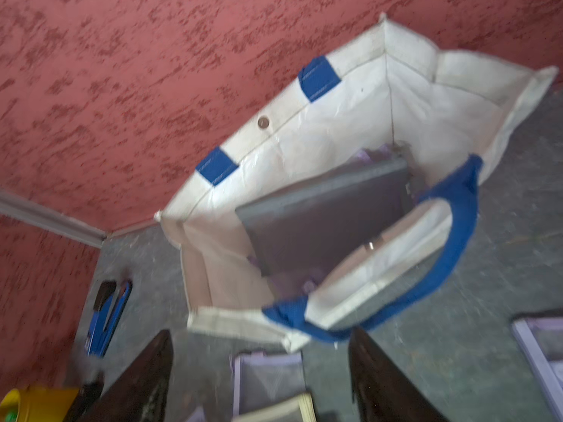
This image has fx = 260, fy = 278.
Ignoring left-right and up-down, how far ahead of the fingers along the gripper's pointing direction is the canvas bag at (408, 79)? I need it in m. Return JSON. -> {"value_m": 0.217}
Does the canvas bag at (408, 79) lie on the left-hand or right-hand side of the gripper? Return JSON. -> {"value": "right"}
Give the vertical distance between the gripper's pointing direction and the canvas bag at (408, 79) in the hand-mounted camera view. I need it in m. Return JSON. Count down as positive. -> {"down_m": -0.074}
